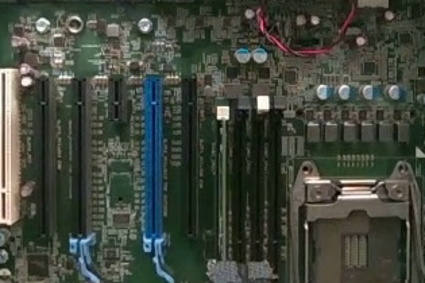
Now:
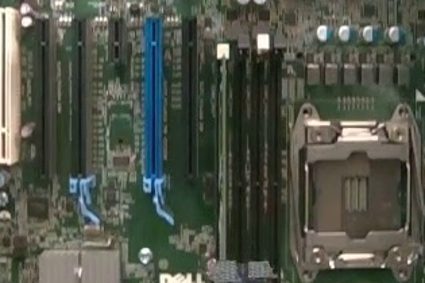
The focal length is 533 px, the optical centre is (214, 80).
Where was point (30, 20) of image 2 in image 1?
[30, 80]
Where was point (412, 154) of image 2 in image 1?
[411, 212]
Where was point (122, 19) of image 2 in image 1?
[121, 77]
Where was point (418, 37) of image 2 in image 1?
[419, 93]
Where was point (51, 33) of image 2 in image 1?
[51, 91]
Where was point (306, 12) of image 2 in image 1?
[306, 70]
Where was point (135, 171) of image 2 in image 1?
[135, 229]
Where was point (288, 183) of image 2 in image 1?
[287, 241]
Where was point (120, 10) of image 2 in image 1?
[120, 67]
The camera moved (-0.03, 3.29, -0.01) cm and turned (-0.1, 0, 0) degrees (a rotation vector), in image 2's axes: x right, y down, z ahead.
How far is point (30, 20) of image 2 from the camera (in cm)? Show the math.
In image 1: (30, 80)
Lens distortion: small
Corrected for the turn = (30, 80) rotated by (0.1, 0, 0) degrees = (30, 79)
Shift in y = 79 − 20 = 59 px
Pixels from centre = 79 − 80 = -1 px
Depth = (focal length × move down − pixels from centre × move ahead) ÷ shift = (533 × 3.29 − (-1) × (-0.01)) ÷ 59 = (1753.57 − 0.01) ÷ 59 = 1753.56 ÷ 59 = 29.7 cm
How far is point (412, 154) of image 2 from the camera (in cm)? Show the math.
In image 1: (411, 212)
Lens distortion: small
Corrected for the turn = (411, 212) rotated by (0.1, 0, 0) degrees = (411, 211)
Shift in y = 211 − 154 = 57 px
Pixels from centre = 211 − 80 = 131 px
Depth = (focal length × move down − pixels from centre × move ahead) ÷ shift = (533 × 3.29 − 131 × (-0.01)) ÷ 57 = (1753.57 − (-1.31)) ÷ 57 = 1754.88 ÷ 57 = 30.8 cm
